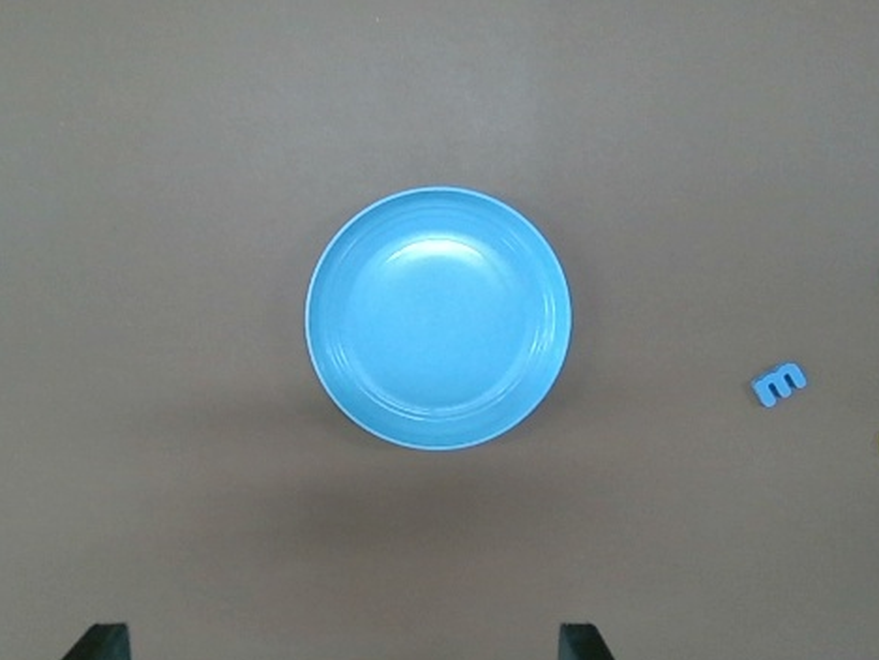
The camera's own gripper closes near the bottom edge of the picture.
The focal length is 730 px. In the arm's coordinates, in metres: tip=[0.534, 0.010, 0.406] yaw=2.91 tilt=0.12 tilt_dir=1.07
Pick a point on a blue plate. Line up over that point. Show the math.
Blue plate: at (439, 319)
Spot straight below the gripper: (395, 338)
Error right in the image ~ 0.034 m
Error up in the image ~ 0.014 m
Image right, in the arm's axes = (cos(yaw), sin(yaw)) = (cos(2.91), sin(2.91)) = (-0.973, 0.230)
Image up, in the arm's axes = (-sin(yaw), cos(yaw)) = (-0.230, -0.973)
Move = error right * image right + error up * image up = 0.034 * (-0.973, 0.230) + 0.014 * (-0.230, -0.973) = (-0.036, -0.006) m
New position = tip + move = (0.534, 0.010) + (-0.036, -0.006) = (0.498, 0.004) m
Length of the move = sqrt((-0.036)**2 + (-0.006)**2) = 0.036 m
Lined up before the move (within 0.02 m)? 0.036 >= 0.02, so no
